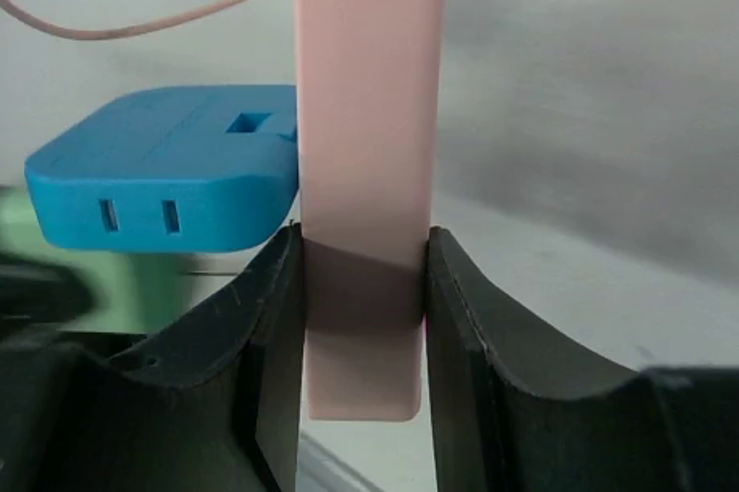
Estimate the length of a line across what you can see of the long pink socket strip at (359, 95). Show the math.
Real size: about 2.6 cm
Opposite edges: (299, 95), (436, 95)
Size in pixels = 436 - 299 = 137 px
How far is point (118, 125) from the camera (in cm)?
15.0
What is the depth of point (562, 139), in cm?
23.0
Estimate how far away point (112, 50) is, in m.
0.444
